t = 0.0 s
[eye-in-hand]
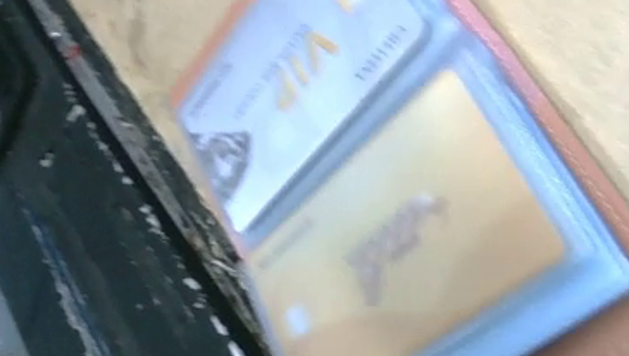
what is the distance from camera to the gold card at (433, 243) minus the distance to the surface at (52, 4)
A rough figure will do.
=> roughly -17 cm
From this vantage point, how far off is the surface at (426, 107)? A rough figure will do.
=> roughly 19 cm
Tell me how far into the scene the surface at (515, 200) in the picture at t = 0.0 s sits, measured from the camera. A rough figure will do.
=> roughly 17 cm
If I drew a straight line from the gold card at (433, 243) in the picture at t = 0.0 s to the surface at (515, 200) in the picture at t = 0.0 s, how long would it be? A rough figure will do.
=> roughly 2 cm
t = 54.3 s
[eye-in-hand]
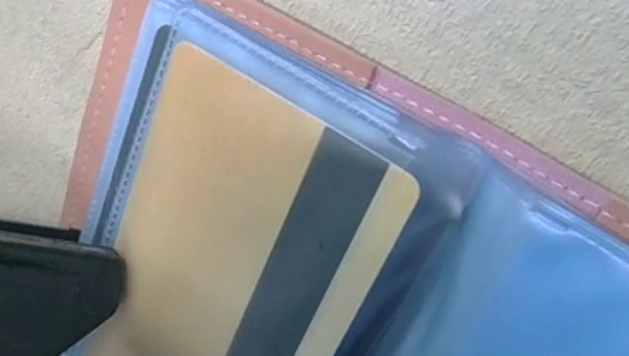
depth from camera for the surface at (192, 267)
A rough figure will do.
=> roughly 15 cm
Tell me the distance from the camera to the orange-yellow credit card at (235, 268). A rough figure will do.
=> roughly 15 cm
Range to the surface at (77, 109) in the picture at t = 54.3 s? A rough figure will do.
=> roughly 17 cm
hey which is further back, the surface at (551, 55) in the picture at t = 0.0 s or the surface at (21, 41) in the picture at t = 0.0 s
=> the surface at (21, 41) in the picture at t = 0.0 s
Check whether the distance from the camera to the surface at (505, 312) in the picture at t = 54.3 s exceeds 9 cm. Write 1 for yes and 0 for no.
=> 1
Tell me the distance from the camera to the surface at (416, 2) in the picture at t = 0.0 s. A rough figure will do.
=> roughly 20 cm
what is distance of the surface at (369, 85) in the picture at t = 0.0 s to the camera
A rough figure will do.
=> roughly 21 cm
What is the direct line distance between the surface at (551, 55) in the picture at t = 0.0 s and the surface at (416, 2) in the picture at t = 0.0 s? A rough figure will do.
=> roughly 4 cm
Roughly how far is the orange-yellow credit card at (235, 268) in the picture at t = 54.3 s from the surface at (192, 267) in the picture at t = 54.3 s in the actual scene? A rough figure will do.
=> roughly 1 cm
